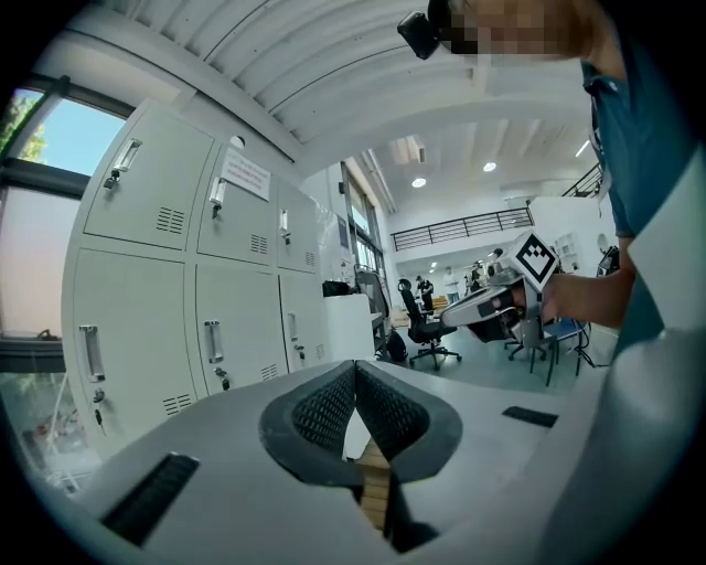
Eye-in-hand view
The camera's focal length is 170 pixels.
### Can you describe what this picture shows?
A fisheye view over dark gripper fingers shows pale lockers on the left, a person in a blue top holding a device with a black-and-white square marker on the right, and office chairs and a railed upper level in the background.

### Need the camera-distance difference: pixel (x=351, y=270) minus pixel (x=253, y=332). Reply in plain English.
Seen from the camera, pixel (x=351, y=270) lies further off than pixel (x=253, y=332) by about 2.16 m.

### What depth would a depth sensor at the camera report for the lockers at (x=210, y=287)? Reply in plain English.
The camera is separated from the lockers at (x=210, y=287) by 0.37 m.

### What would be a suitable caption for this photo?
A gripper's view of metal lockers in a bright, high-ceilinged workspace.

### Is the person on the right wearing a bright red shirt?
No, it's blue.

